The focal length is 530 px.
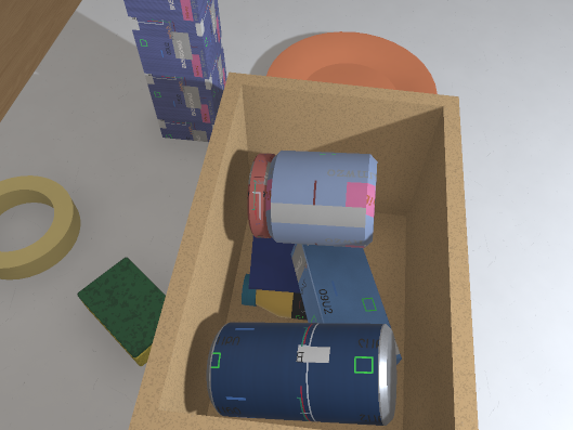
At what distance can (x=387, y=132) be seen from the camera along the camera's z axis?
48.5 cm

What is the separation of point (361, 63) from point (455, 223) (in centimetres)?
40.2

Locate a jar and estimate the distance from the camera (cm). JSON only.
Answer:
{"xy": [313, 197], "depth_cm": 40.9}

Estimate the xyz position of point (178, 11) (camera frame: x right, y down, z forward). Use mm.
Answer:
(-99, -187, 502)

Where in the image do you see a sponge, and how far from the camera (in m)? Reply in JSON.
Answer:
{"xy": [126, 307], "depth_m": 0.498}

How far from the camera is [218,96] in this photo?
61.9cm

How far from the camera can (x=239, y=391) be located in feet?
1.154

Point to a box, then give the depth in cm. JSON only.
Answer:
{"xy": [177, 38], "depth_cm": 52.8}

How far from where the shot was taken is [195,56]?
544 millimetres

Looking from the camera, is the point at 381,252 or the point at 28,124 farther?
the point at 28,124

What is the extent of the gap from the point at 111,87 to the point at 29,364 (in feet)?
1.190

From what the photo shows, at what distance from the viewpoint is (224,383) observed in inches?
13.96

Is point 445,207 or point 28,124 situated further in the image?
point 28,124

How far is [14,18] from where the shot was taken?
2.120m

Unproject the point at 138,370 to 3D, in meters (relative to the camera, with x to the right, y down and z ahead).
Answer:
(-0.136, 0.144, 0.496)

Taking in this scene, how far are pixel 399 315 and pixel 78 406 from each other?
12.05 inches

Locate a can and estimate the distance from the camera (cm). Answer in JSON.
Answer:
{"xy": [304, 372], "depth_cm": 33.9}

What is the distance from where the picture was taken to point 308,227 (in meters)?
0.418

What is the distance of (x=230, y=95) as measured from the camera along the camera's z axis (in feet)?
1.491

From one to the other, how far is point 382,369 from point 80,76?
1.889ft
